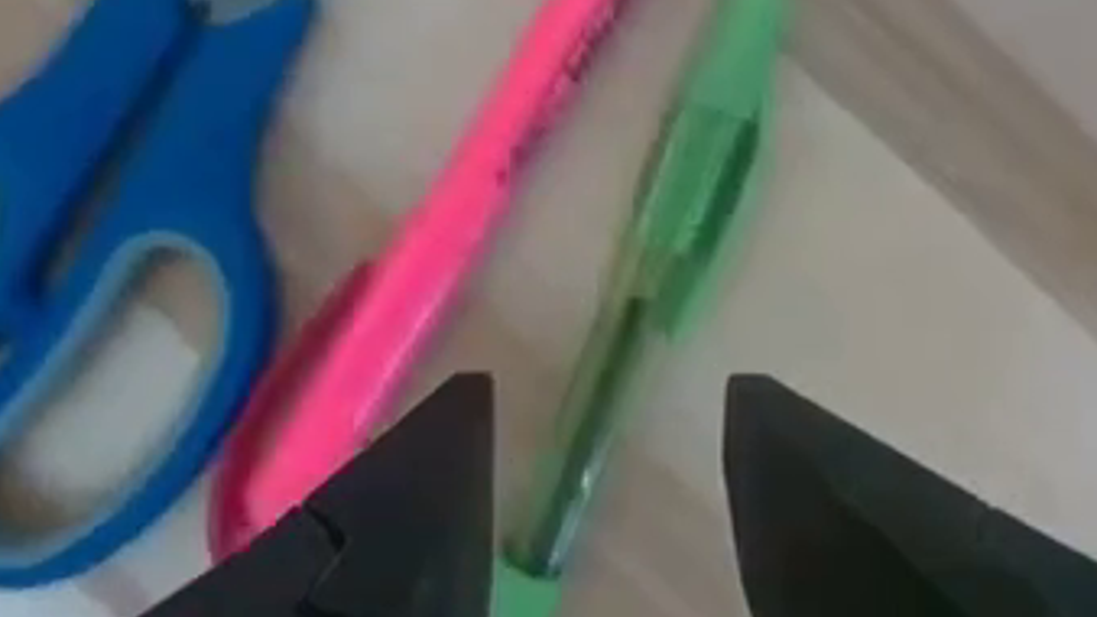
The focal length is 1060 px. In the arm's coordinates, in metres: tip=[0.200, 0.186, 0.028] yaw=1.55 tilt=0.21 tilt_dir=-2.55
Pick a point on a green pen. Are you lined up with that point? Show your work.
Green pen: at (692, 180)
Where the gripper would land: (624, 308)
Error right in the picture ≈ 0.009 m
Error up in the picture ≈ 0.019 m
Picture right, in the arm's axes = (cos(yaw), sin(yaw)) = (cos(1.55), sin(1.55)) = (0.021, 1.000)
Picture up, in the arm's axes = (-sin(yaw), cos(yaw)) = (-1.000, 0.021)
Move = error right * picture right + error up * picture up = 0.009 * (0.021, 1.000) + 0.019 * (-1.000, 0.021) = (-0.019, 0.009) m
Goal = tip + move = (0.200, 0.186) + (-0.019, 0.009) = (0.181, 0.195) m
Length of the move = sqrt((-0.019)^2 + 0.009^2) = 0.021 m
Lined up (within 0.02 m)? 0.021 >= 0.02, so no
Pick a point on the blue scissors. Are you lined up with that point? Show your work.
Blue scissors: at (154, 95)
Where the gripper would land: (624, 308)
Error right in the picture ≈ -0.067 m
Error up in the picture ≈ 0.030 m
Picture right, in the arm's axes = (cos(yaw), sin(yaw)) = (cos(1.55), sin(1.55)) = (0.021, 1.000)
Picture up, in the arm's axes = (-sin(yaw), cos(yaw)) = (-1.000, 0.021)
Move = error right * picture right + error up * picture up = -0.067 * (0.021, 1.000) + 0.030 * (-1.000, 0.021) = (-0.031, -0.066) m
Goal = tip + move = (0.200, 0.186) + (-0.031, -0.066) = (0.169, 0.120) m
Length of the move = sqrt((-0.031)^2 + (-0.066)^2) = 0.073 m
Lined up (within 0.02 m)? 0.073 >= 0.02, so no
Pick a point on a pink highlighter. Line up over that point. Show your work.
Pink highlighter: at (332, 384)
Where the gripper would land: (624, 308)
Error right in the picture ≈ -0.041 m
Error up in the picture ≈ -0.011 m
Picture right, in the arm's axes = (cos(yaw), sin(yaw)) = (cos(1.55), sin(1.55)) = (0.021, 1.000)
Picture up, in the arm's axes = (-sin(yaw), cos(yaw)) = (-1.000, 0.021)
Move = error right * picture right + error up * picture up = -0.041 * (0.021, 1.000) + (-0.011) * (-1.000, 0.021) = (0.010, -0.041) m
Goal = tip + move = (0.200, 0.186) + (0.010, -0.041) = (0.210, 0.145) m
Length of the move = sqrt(0.010^2 + (-0.041)^2) = 0.042 m
Lined up before moving (within 0.02 m)? 0.042 >= 0.02, so no
